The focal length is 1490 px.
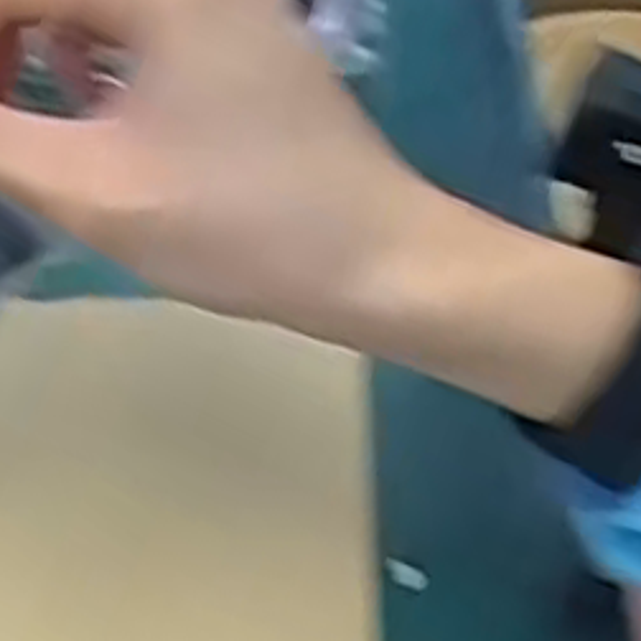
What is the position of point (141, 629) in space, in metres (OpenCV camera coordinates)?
(-0.050, 0.086, 0.416)

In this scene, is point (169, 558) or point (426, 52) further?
point (426, 52)

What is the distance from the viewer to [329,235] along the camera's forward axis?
326 millimetres

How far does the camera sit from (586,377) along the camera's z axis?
1.126 ft

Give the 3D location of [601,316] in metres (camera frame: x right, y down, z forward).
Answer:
(0.063, -0.001, 0.340)

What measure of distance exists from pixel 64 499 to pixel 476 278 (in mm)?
158

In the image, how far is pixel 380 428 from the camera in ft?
1.370

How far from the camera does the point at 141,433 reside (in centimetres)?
43.8

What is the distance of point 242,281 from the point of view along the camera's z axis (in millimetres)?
328

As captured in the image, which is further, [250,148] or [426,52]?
[426,52]

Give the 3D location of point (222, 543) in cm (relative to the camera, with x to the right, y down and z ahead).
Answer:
(-2.8, 6.2, 42.2)

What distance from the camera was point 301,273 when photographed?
329mm

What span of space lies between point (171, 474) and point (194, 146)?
142mm

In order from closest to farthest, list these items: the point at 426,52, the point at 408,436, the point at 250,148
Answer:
the point at 250,148
the point at 408,436
the point at 426,52

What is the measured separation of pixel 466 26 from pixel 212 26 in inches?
10.27

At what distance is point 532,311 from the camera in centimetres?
33.9

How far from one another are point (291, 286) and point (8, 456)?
0.477 ft

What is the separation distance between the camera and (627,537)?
35.9cm

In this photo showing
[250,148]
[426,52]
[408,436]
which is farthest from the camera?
[426,52]

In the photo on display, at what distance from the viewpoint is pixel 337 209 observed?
0.326 meters

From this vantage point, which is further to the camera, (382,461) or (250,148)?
(382,461)

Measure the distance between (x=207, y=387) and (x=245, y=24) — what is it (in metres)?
0.144
